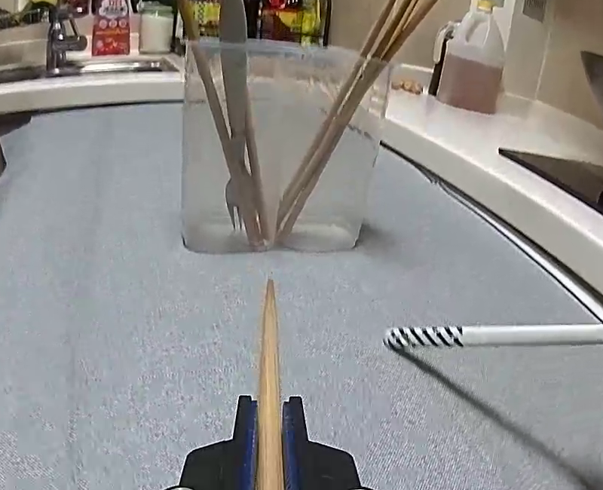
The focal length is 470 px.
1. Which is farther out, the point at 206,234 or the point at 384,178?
The point at 384,178 is the farther one.
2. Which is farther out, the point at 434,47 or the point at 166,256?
The point at 434,47 is the farther one.
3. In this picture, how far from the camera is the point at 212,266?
Estimated at 32.4 centimeters.
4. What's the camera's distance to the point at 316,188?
It's 35.2 centimeters away.
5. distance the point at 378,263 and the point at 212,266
About 12.9 centimeters.
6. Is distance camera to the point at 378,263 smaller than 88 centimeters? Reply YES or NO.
YES.
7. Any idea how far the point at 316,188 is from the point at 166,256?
Approximately 12.4 centimeters.
